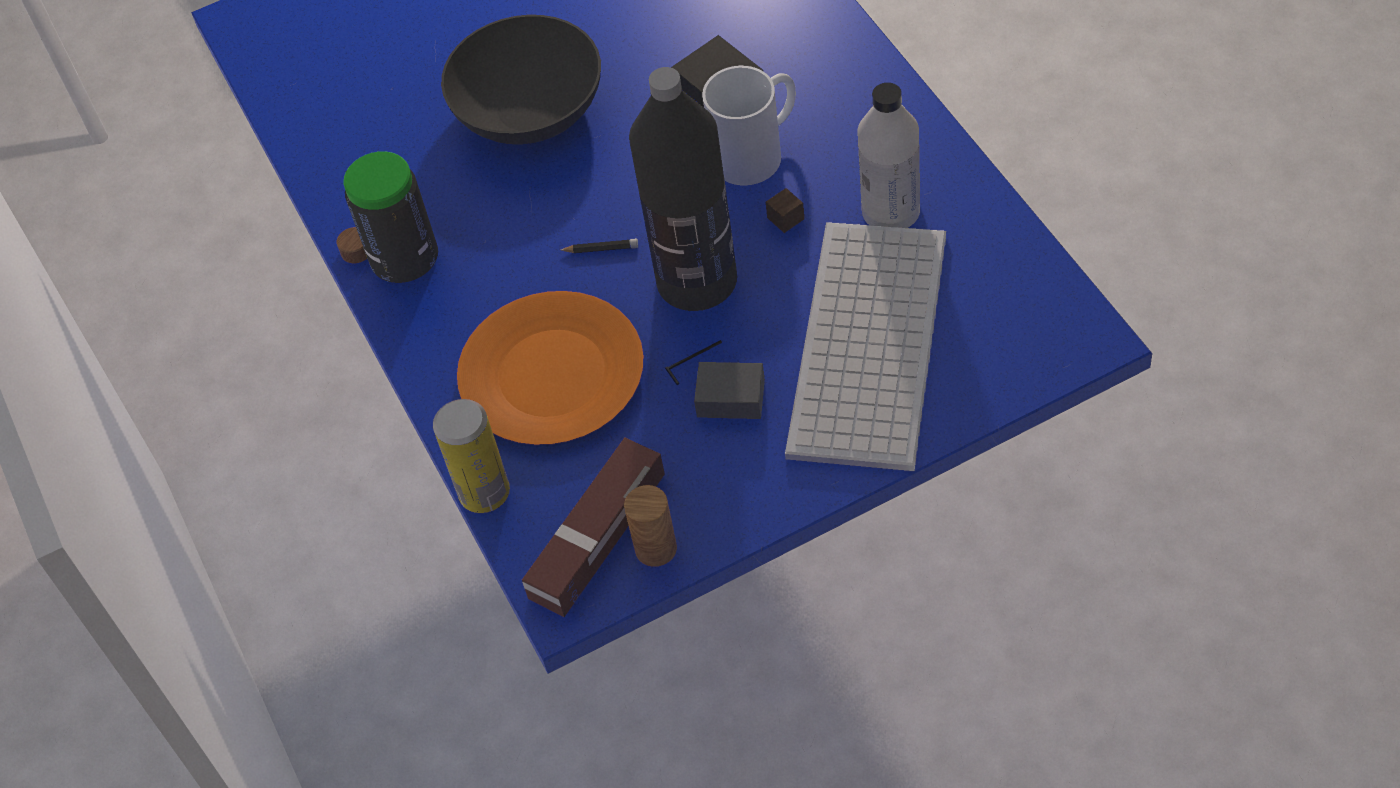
(1) Estimate the camera's range to the cylinder at [650, 525]. Use metres. Answer in JSON.
Solution: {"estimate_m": 1.96}
(2) What's the as-the-crow-flies distance from the point at [1189, 260] to the can at [471, 455] (metres)? Answer in JSON.
Solution: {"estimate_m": 1.57}
(3) What depth would a depth sensor at the camera report for the keyboard at [867, 347] (metres)? Answer in JSON.
Solution: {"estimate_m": 2.13}
(4) Please tell me the depth of the can at [471, 455] as seen from the camera. Use metres. Answer in JSON.
Solution: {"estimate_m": 1.99}
